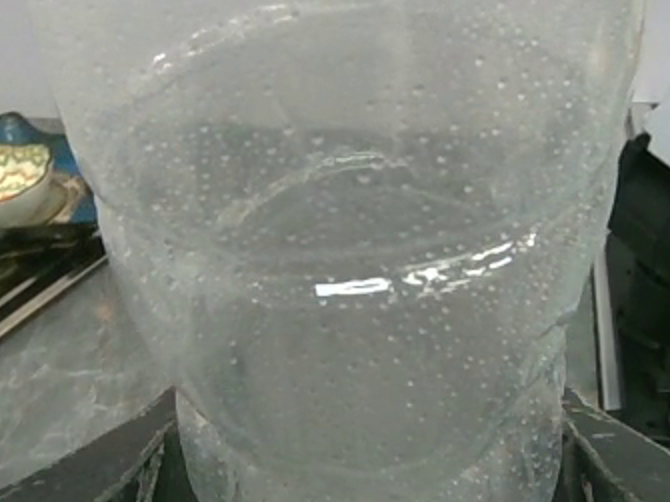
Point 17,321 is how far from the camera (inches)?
I'd say 23.8 inches.
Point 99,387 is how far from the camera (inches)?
I'd say 21.8 inches.
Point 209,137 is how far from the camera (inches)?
I'd say 3.1 inches.
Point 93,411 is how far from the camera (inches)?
I'd say 21.2 inches.
